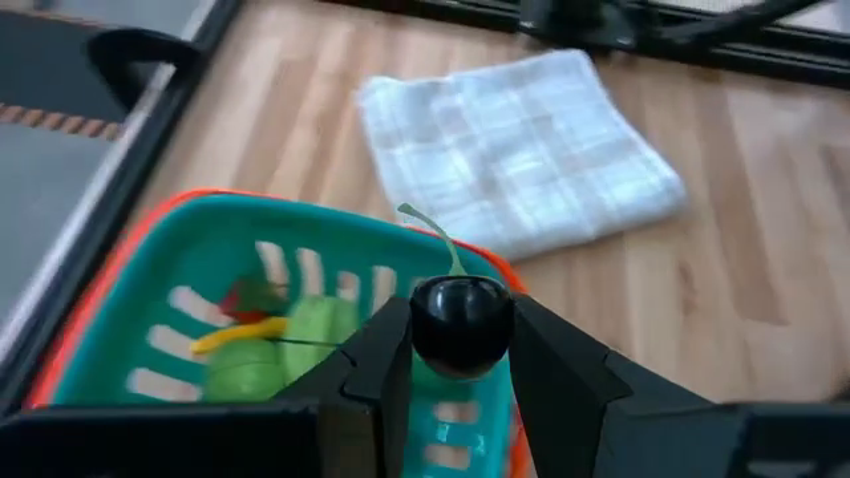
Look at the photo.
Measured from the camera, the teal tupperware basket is 25.5 centimeters away.
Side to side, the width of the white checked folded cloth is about 24.6 centimeters.
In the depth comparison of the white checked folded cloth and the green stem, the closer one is the green stem.
